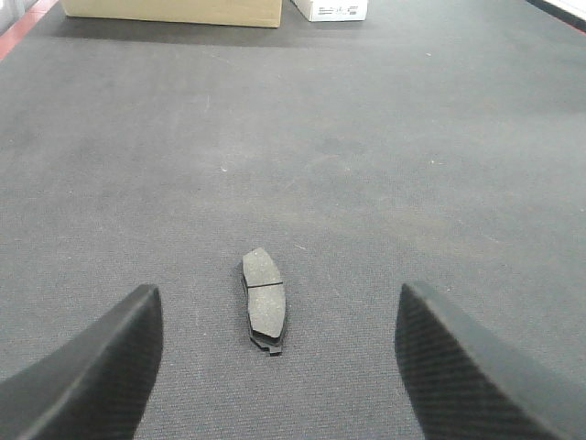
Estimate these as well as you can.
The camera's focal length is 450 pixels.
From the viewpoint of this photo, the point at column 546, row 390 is 7.2cm away.
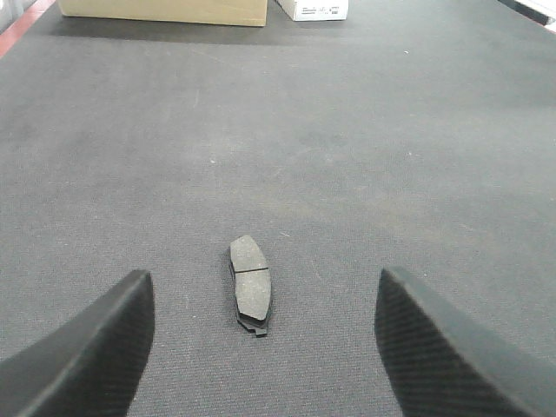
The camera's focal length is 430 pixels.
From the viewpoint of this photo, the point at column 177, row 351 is 34.5cm away.
